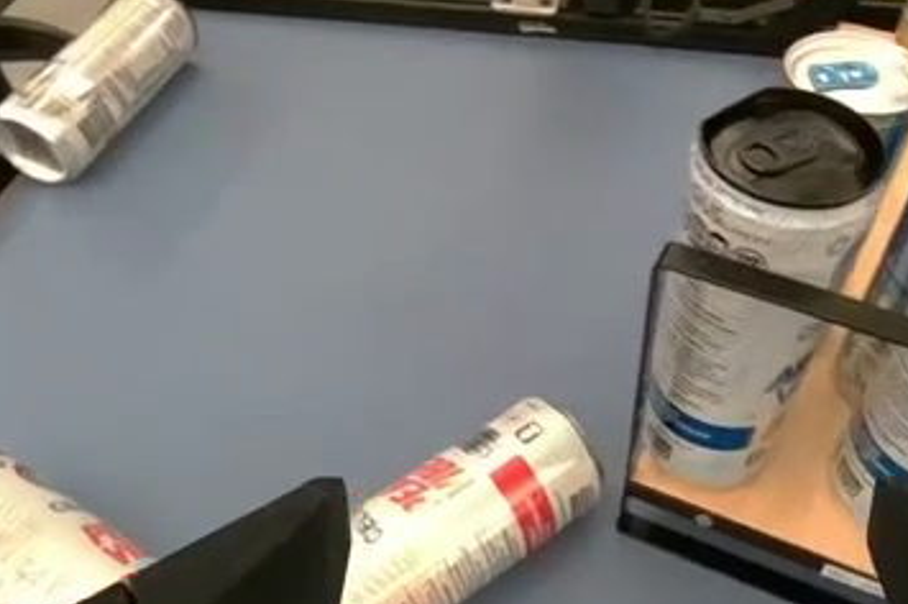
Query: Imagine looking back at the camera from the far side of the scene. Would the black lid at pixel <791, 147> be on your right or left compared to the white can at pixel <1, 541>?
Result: left
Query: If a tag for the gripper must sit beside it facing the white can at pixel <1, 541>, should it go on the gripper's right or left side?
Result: left
